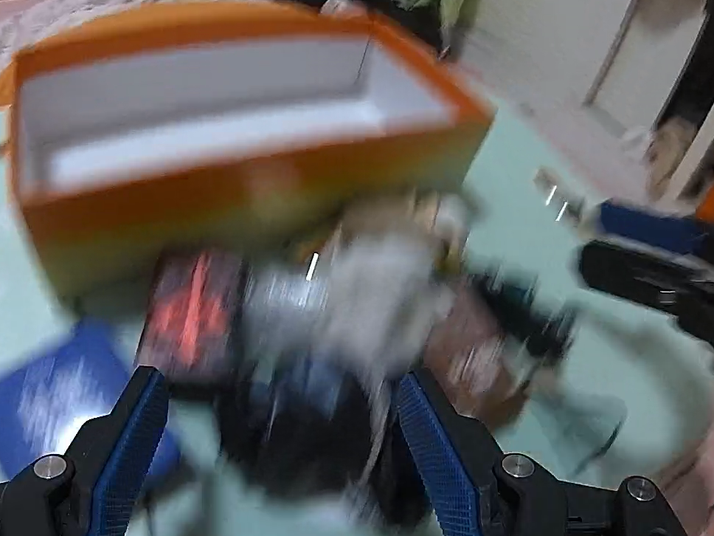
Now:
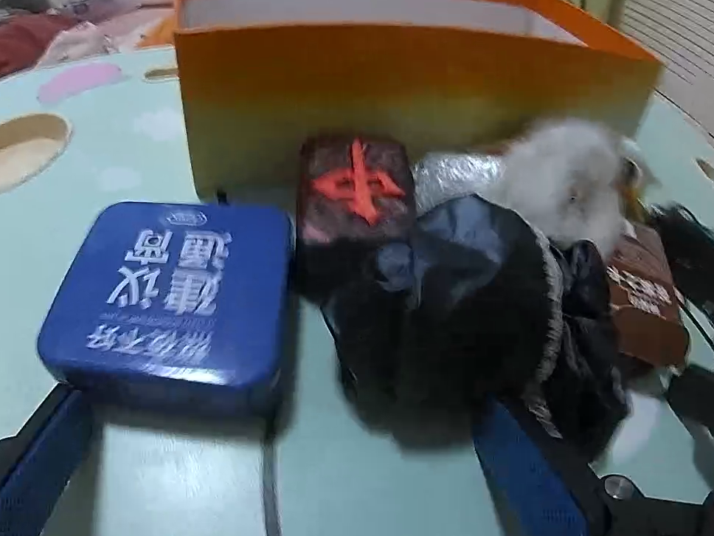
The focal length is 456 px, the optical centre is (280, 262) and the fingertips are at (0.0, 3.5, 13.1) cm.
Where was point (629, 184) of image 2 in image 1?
[446, 259]
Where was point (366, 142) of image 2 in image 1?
[209, 260]
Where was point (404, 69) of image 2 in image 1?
[243, 185]
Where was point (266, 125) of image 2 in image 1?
[117, 246]
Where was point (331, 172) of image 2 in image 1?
[171, 304]
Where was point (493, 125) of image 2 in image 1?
[332, 205]
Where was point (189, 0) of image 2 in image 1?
[26, 84]
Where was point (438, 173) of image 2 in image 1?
[268, 296]
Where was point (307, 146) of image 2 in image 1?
[159, 260]
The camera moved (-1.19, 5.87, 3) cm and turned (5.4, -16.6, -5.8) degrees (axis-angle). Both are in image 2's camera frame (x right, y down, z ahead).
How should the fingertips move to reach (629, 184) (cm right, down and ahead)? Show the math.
In image 1: (446, 259)
Lens distortion: too large to triangulate
Estimated depth ≈ 15.1 cm
Right of the camera ≈ 15.0 cm
Down from the camera ≈ -3.3 cm
From the fingertips = (right, down, depth) − fingertips = (15.0, -3.3, 15.1) − (0.0, 3.5, 13.1) = (15.0, -6.8, 2.0) cm
Between the fingers? no
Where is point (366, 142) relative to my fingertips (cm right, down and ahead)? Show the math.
In image 1: (209, 260)
Lens distortion: small
Without the rotation = (209, 260) rotated by (-5.4, 16.6, 5.8) degrees = (340, 303)
Parallax in y = 303 − 142 = 161 px
Pixels from centre = 303 − 262 = 41 px
Depth = (focal length × move down − pixels from centre × move ahead) ÷ parallax = (456 × 5.87 − 41 × 3) ÷ 161 = (2676.72 − 123) ÷ 161 = 2553.72 ÷ 161 = 15.9 cm
Right of the camera ≈ 3.1 cm
Down from the camera ≈ -4.4 cm
From the fingertips = (right, down, depth) − fingertips = (3.1, -4.4, 15.9) − (0.0, 3.5, 13.1) = (3.1, -7.9, 2.8) cm
Between the fingers? no
